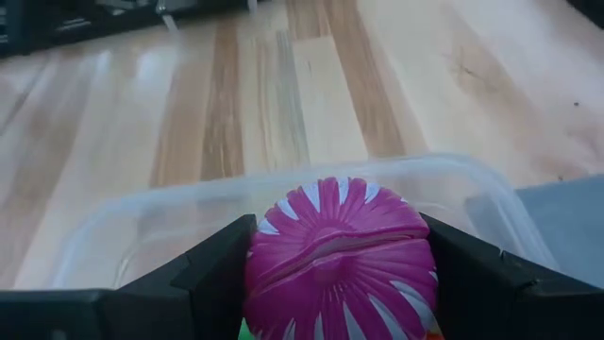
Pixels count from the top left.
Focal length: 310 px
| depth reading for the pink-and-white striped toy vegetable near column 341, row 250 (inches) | 2.7 |
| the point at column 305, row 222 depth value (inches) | 2.9 |
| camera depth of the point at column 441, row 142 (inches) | 8.9 |
